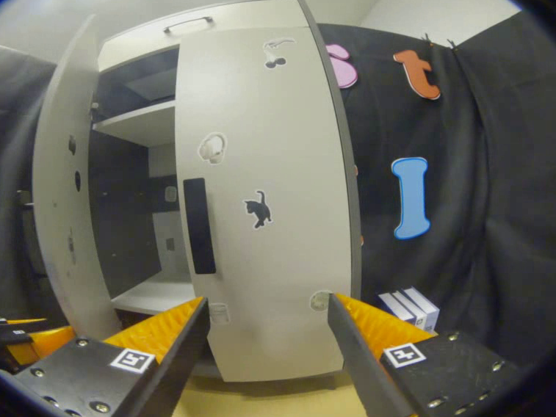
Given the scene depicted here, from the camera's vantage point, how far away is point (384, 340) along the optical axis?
0.088 metres

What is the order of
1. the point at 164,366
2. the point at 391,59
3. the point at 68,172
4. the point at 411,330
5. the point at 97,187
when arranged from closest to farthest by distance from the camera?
1. the point at 164,366
2. the point at 411,330
3. the point at 68,172
4. the point at 97,187
5. the point at 391,59

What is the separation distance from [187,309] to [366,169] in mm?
666

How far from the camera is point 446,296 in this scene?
703 millimetres

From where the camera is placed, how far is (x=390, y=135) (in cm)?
65.3

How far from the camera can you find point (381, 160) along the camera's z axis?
665 millimetres

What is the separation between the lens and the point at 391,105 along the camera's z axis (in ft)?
2.095

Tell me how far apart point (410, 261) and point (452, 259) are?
19.6 cm

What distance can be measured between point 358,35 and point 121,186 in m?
0.972

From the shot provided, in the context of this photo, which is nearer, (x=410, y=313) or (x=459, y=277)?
(x=410, y=313)

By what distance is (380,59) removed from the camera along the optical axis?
621 millimetres

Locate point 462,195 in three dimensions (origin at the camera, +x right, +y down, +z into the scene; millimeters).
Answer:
(657, -45, 649)

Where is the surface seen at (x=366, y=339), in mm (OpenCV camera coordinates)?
(43, 71, 91)

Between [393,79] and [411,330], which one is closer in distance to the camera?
[411,330]

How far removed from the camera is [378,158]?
664 mm

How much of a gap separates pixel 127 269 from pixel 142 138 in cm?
37.4

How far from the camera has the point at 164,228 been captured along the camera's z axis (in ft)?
2.033

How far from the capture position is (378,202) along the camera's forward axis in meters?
0.682

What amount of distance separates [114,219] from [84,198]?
12.1 cm

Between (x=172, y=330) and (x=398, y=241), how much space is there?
748 millimetres

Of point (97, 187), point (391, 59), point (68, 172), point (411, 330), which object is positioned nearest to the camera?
point (411, 330)

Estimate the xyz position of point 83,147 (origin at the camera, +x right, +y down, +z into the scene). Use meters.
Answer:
(-0.363, -0.128, 0.315)

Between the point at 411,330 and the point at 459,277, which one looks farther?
the point at 459,277
